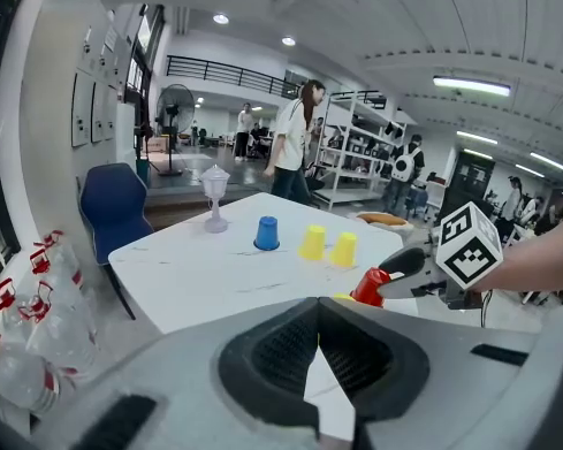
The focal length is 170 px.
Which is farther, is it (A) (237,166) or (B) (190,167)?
(A) (237,166)

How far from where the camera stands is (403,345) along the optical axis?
48 millimetres

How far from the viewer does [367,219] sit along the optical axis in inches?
76.80

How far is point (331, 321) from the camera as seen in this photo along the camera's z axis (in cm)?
9.1

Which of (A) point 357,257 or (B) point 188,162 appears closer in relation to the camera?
(A) point 357,257

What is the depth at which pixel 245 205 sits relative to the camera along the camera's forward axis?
0.732 meters

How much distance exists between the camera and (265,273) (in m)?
0.400

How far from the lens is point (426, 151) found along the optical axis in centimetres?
363.7

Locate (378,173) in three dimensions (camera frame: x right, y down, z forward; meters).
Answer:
(2.208, -1.203, 3.496)

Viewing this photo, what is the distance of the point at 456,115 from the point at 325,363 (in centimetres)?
557.4

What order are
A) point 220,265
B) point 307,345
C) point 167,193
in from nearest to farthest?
1. point 307,345
2. point 220,265
3. point 167,193

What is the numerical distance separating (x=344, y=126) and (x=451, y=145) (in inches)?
146.87

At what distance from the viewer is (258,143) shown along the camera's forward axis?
4.550m

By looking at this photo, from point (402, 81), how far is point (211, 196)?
4.363m

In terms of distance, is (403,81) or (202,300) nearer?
(202,300)

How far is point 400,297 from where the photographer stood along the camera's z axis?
0.732ft

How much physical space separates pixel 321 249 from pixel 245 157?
480.3 cm

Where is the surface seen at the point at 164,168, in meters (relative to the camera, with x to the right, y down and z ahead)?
(-2.211, -0.997, 2.936)

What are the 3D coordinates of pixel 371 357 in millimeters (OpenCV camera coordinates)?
(36, 59, 60)

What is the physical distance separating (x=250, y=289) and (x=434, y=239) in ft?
1.142

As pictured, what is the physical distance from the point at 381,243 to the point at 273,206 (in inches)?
18.33

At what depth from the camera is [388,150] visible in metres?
3.154

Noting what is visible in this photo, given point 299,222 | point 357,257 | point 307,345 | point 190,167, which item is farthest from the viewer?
point 190,167
